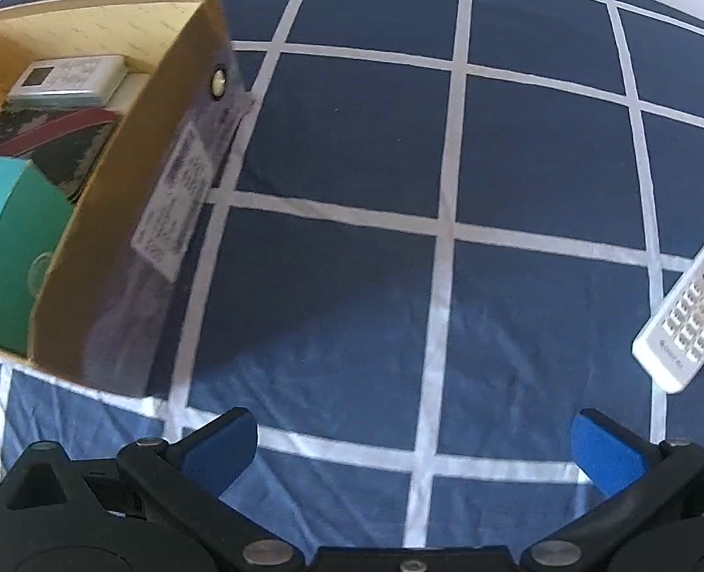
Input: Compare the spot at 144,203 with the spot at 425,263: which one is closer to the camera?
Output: The spot at 144,203.
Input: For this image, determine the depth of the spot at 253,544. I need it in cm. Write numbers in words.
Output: Six centimetres.
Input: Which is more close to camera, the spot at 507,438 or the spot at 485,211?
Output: The spot at 507,438.
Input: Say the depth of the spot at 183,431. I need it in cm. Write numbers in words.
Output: Twenty-nine centimetres.
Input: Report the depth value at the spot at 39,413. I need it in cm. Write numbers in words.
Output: Thirty centimetres.
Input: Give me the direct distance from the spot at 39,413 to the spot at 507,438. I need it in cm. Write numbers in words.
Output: Thirty-three centimetres.
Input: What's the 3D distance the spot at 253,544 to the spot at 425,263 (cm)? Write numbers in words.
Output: Twenty-seven centimetres.
